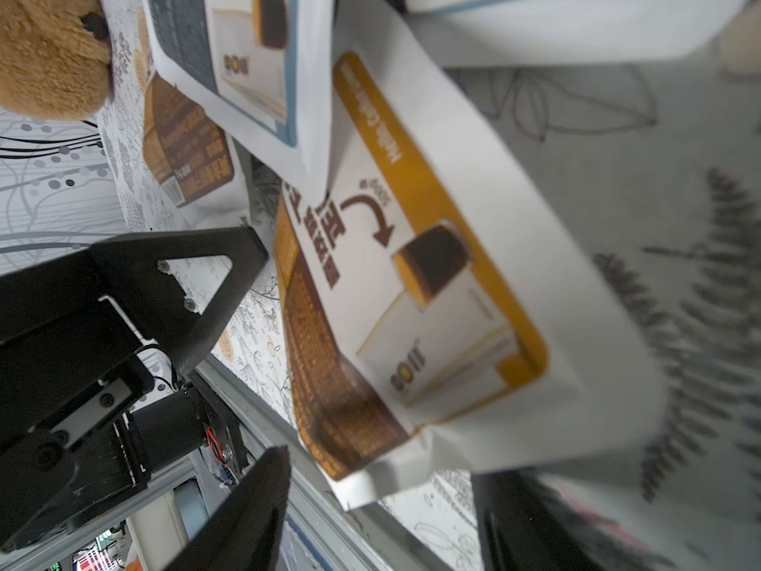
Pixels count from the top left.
To keep the white pouch at x=468, y=352 from colliding with the brown plush bear at x=22, y=34, which sideways direction in the image should it not be moved, right or left?
Options: right | left
left

Would `dist(the brown plush bear at x=22, y=34) > dist(the white pouch at x=468, y=352)` evaluate to true, with dist measured from the camera?
Options: yes | no
yes

If the brown plush bear at x=22, y=34 were mistakenly moved to exactly where the white pouch at x=468, y=352 is, would it shift to the right or left?
Options: right | left
right

Which of the brown plush bear at x=22, y=34 or the white pouch at x=468, y=352 could the wrist camera touch with a shorter straight move?
Options: the white pouch | the brown plush bear
the white pouch

